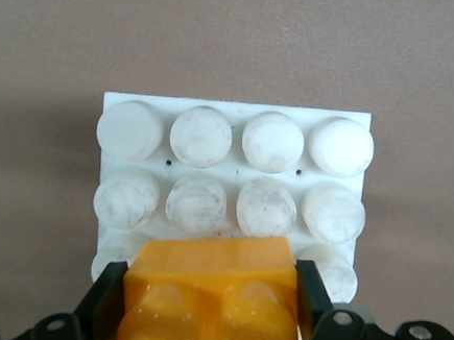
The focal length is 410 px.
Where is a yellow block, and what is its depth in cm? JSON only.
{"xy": [211, 302], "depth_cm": 13.6}
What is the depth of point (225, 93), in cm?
19.6
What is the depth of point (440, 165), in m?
0.20
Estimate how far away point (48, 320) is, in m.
0.11
